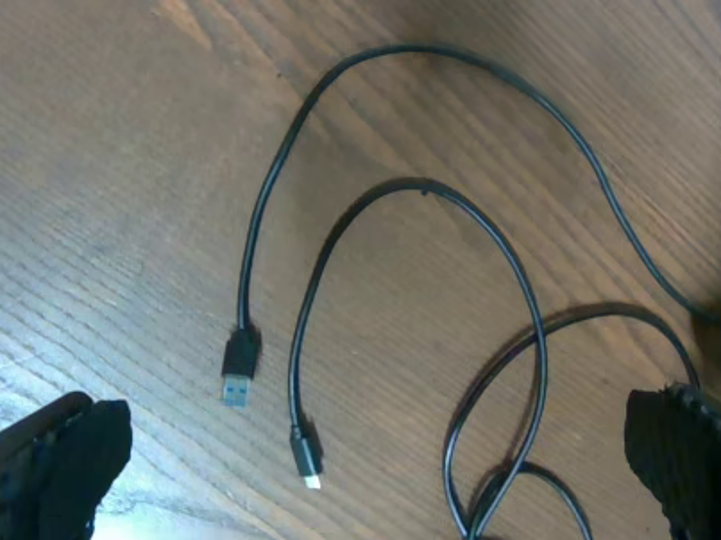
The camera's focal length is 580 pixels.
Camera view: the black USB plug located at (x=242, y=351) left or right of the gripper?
left
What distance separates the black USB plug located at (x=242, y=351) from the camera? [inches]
11.2 inches
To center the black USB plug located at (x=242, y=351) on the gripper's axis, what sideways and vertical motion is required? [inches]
left 2.7 inches, down 4.4 inches
